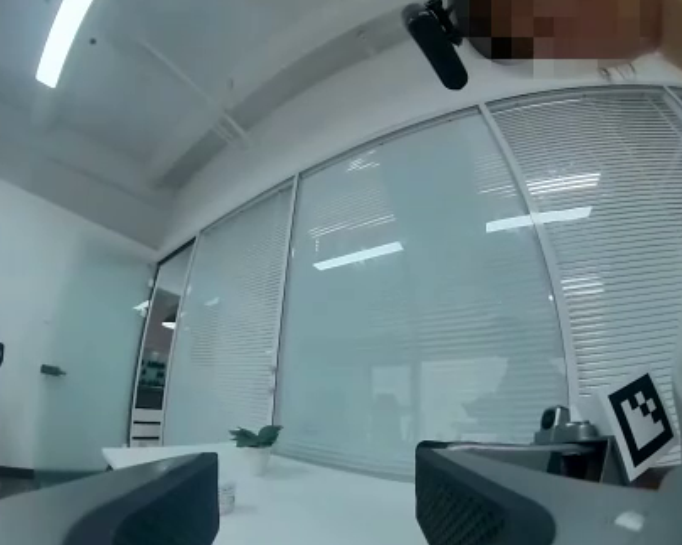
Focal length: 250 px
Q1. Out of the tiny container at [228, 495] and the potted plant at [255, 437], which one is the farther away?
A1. the potted plant

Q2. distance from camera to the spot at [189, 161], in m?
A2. Its depth is about 2.632 meters.

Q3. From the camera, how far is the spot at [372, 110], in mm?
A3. It's about 1485 millimeters away.

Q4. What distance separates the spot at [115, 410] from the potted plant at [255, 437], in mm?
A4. My estimate is 2172 millimeters.

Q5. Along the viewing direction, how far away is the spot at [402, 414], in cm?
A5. 72.0 centimeters.

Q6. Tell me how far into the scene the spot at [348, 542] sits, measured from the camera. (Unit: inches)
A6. About 11.4 inches from the camera.

